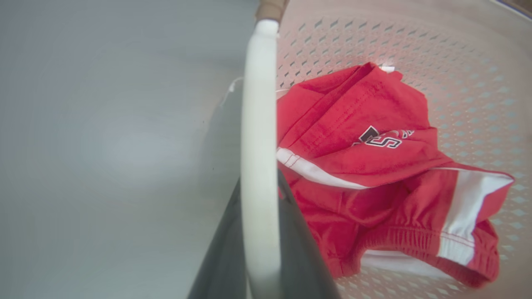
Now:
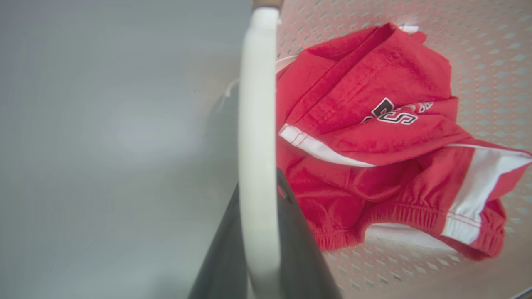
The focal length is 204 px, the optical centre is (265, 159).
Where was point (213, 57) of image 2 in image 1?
[216, 89]
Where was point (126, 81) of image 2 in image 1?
[116, 111]
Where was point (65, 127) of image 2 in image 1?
[41, 159]
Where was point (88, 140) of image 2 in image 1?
[66, 176]
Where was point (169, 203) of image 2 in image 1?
[155, 250]
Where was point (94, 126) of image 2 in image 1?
[75, 160]
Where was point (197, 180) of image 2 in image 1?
[189, 223]
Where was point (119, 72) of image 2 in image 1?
[110, 100]
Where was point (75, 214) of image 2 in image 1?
[44, 260]
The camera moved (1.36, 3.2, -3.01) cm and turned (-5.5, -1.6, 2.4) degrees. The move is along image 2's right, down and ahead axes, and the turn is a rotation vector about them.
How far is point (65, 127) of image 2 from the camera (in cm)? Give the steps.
In image 1: (41, 159)
Lens distortion: too large to triangulate
Depth ≈ 25.7 cm
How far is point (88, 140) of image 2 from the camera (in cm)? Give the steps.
In image 1: (66, 176)
Lens distortion: too large to triangulate
Depth ≈ 26.7 cm
